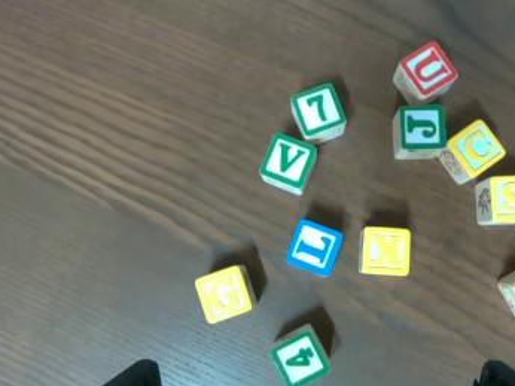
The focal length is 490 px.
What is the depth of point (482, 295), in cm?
34.0
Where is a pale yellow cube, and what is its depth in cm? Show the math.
Position in the image: (508, 207)
Edges: (506, 176), (506, 224)
Size in the image = 224 - 176 = 48 px
Real size ≈ 3.1 cm
Depth = focal length × real size / size in the image = 490 × 3.1 / 48 = 31.6 cm
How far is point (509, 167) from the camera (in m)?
0.349
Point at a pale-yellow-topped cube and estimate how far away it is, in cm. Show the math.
Position in the image: (386, 240)
Edges: (360, 251), (410, 251)
Size in the image = 410 - 360 = 50 px
Real size ≈ 3.2 cm
Depth = focal length × real size / size in the image = 490 × 3.2 / 50 = 31.4 cm
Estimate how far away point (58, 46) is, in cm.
35.6
